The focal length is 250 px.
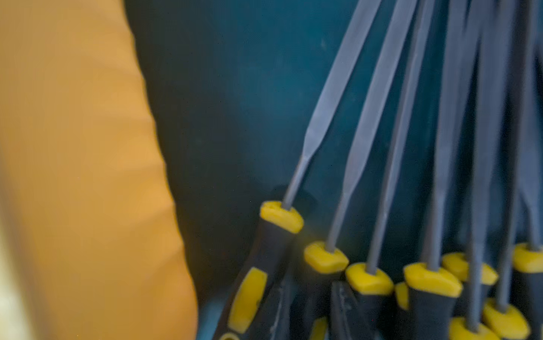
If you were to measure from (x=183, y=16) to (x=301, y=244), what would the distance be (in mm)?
97

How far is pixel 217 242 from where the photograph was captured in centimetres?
11.1

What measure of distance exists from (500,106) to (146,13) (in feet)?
0.457

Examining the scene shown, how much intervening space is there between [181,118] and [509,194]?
0.420 feet

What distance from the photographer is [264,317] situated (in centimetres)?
7.9

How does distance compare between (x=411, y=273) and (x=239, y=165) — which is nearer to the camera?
(x=411, y=273)

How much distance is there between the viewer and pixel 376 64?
91mm

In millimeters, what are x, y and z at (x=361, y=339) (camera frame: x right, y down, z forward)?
(25, 44, 69)

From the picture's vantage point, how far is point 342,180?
9.7cm

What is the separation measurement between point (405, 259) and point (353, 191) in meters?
0.033

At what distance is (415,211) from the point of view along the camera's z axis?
0.306ft

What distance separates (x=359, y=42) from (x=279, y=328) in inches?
3.78

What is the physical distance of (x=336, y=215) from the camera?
0.096 metres

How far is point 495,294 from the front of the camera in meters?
0.082

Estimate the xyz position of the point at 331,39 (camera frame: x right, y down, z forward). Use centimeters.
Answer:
(2.4, -4.7, 9.4)

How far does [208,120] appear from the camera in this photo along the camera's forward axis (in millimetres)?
106

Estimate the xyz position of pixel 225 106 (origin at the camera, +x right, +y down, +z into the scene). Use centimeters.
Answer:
(-1.8, -2.4, 10.4)

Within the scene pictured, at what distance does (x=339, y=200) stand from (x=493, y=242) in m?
0.059

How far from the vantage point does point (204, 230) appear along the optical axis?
0.112m

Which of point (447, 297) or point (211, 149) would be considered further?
point (211, 149)
